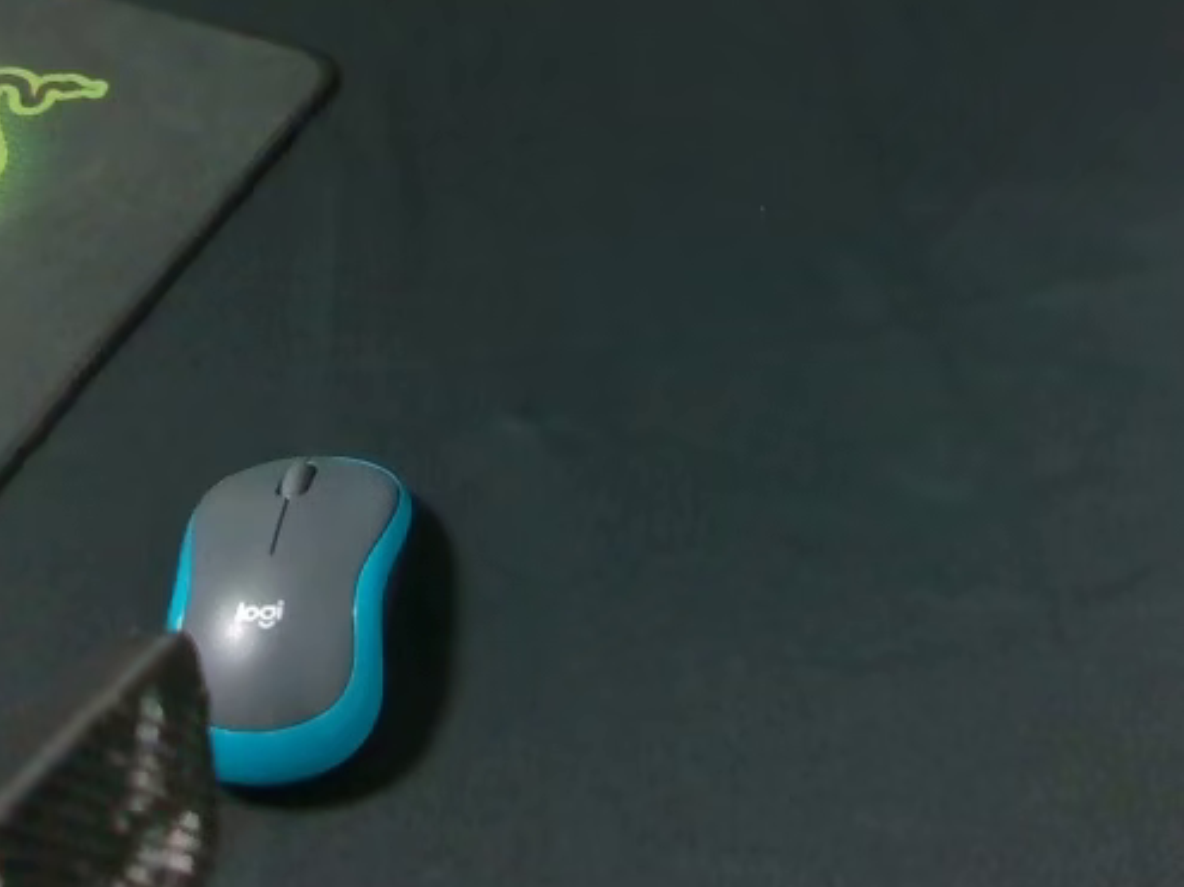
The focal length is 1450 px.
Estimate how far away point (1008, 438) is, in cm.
44.7
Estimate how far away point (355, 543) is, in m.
0.379
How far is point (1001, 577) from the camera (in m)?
0.415
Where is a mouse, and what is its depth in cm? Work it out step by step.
Location: (295, 541)
Opposite edges: (254, 786), (308, 458)
Span in the image = √((308 - 254)² + (786 - 458)²) = 332 px
Actual span ≈ 8.7 cm
Depth = focal length · actual span / span in the image = 1450 · 8.7 / 332 = 38.0 cm
